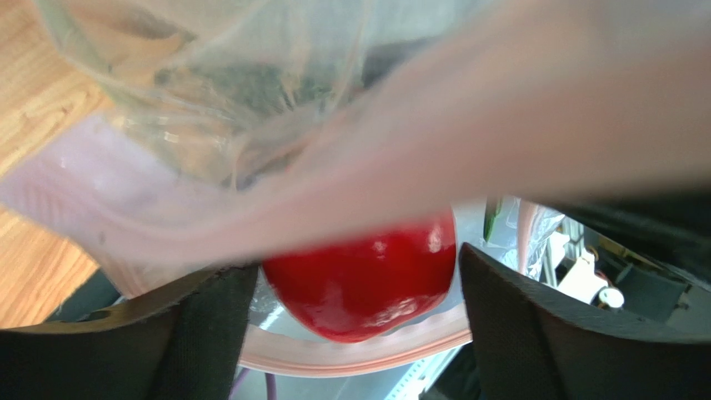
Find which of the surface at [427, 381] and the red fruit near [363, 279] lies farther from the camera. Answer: the surface at [427, 381]
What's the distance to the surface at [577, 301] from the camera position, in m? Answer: It's roughly 0.086 metres from the lens.
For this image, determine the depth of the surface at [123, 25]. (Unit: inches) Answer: Somewhere near 8.0 inches.
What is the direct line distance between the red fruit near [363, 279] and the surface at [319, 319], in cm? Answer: Roughly 2.1 centimetres in a straight line.
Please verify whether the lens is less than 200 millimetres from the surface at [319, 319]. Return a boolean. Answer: True
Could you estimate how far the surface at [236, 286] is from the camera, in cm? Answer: The depth is 11.9 centimetres.
